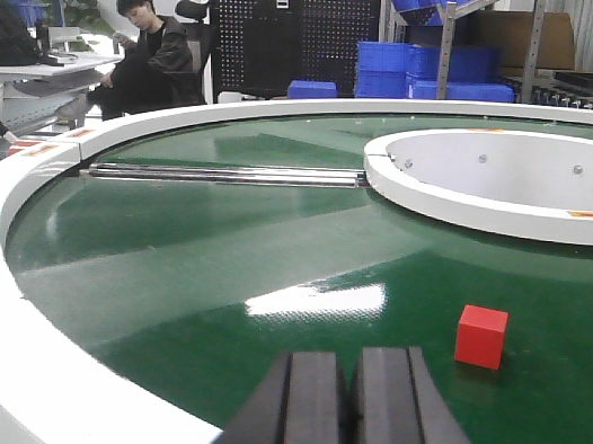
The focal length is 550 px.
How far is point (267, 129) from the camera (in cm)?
139.2
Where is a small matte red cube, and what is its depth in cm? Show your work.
Position in the image: (481, 326)
Edges: (476, 364), (485, 308)
Apparent size = √((485 − 476)² + (364 − 308)²) = 57 px
Actual size ≈ 4.7 cm
Distance from the camera = focal length × actual size / apparent size = 550 × 4.7 / 57 = 45.4 cm
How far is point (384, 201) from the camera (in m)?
0.851
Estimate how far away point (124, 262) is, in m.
0.602
